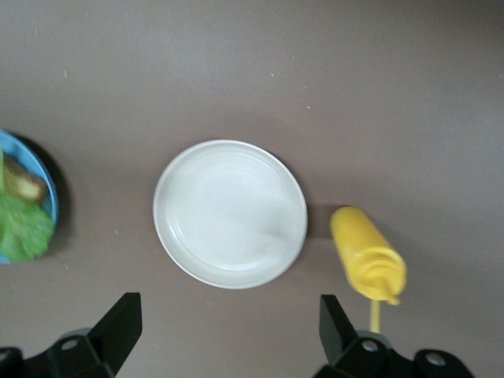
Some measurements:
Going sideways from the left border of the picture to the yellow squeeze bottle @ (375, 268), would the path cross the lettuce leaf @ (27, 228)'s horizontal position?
Yes
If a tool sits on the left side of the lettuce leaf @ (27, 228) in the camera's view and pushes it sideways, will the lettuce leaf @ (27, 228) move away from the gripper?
No
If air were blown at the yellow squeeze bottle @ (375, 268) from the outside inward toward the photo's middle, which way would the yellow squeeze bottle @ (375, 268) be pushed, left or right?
Left
